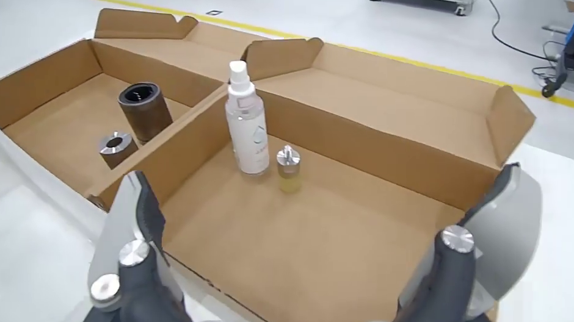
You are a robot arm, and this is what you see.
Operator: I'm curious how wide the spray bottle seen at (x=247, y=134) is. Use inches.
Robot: Close to 1.5 inches.
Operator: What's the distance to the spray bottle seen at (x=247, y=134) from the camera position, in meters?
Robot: 0.313 meters or so.
